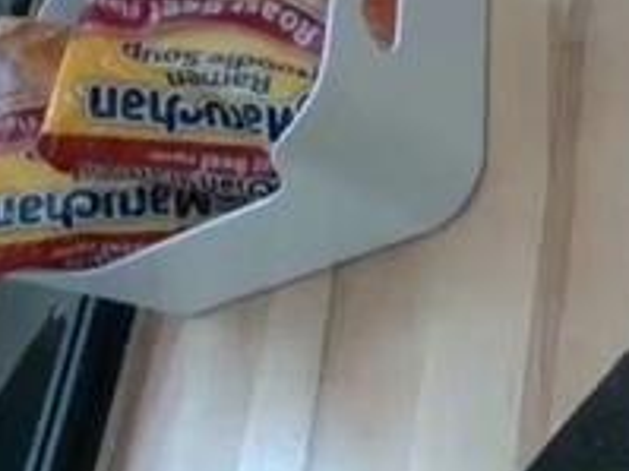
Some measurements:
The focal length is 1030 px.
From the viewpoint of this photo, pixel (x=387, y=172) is 0.336m away.
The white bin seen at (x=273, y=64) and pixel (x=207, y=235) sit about 0.065m from each other.
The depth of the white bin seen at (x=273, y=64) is 0.382m.
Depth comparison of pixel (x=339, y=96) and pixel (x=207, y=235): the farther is pixel (x=207, y=235).
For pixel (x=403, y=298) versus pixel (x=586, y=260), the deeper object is pixel (x=403, y=298).
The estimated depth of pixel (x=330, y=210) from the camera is 0.350m.
